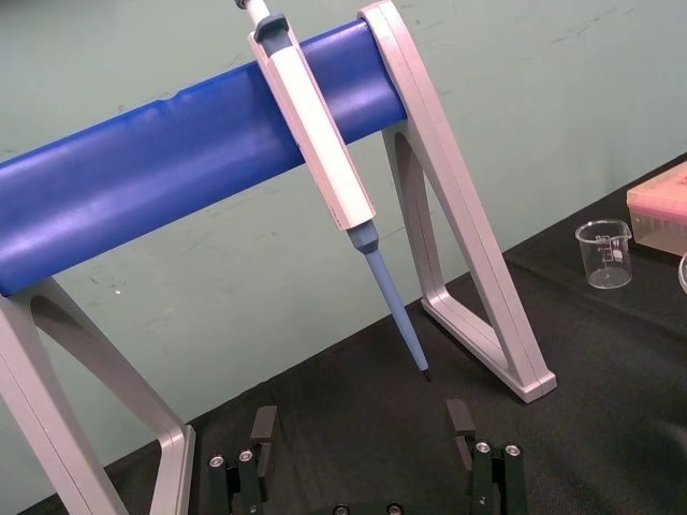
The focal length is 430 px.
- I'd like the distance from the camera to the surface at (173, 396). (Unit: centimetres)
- 68.3 centimetres
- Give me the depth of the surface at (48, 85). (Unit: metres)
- 0.537 metres
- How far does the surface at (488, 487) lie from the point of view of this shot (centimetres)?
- 12.0 centimetres
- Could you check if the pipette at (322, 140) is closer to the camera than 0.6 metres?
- Yep
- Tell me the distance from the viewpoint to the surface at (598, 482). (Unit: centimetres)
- 21.1 centimetres
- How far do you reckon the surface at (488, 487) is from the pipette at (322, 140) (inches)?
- 7.0 inches
